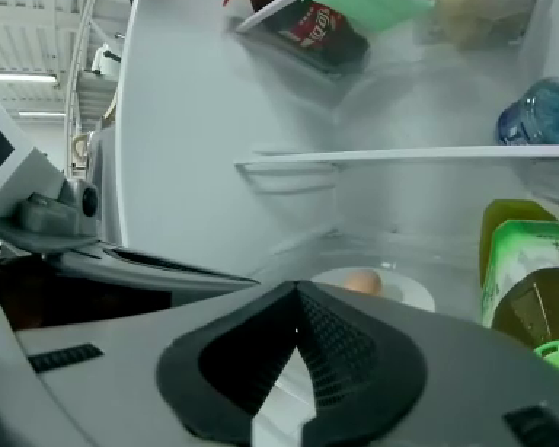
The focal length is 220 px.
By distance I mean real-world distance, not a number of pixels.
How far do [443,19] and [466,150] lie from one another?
11.17 inches

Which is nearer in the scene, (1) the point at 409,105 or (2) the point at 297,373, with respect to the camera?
(2) the point at 297,373

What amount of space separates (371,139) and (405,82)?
137 mm

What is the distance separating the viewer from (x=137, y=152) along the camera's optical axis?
210 millimetres

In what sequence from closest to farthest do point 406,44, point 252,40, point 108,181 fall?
point 252,40
point 406,44
point 108,181

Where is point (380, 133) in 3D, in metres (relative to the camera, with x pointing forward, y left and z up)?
(0.399, -0.209, 0.181)

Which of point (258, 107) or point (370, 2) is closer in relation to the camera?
point (370, 2)

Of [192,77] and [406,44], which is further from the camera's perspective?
[406,44]

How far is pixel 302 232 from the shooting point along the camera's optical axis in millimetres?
429

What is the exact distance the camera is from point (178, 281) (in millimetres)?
91

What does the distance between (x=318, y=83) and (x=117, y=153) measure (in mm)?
390

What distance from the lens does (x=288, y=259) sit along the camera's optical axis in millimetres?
405

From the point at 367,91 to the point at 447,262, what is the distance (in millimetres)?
380

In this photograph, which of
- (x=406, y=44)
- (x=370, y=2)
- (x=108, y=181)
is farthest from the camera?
(x=108, y=181)

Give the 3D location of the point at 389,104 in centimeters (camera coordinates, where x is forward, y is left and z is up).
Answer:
(37.0, -22.3, 23.6)

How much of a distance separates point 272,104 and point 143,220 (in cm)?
25.6

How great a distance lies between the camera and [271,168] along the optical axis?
1.124ft

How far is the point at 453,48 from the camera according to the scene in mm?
253

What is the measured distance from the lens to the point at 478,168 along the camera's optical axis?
11.59 inches

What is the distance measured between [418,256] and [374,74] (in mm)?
383

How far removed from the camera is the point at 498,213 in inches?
8.34

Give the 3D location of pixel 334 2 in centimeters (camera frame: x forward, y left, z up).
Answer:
(18.1, -6.3, 26.7)

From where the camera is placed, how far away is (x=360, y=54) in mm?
341
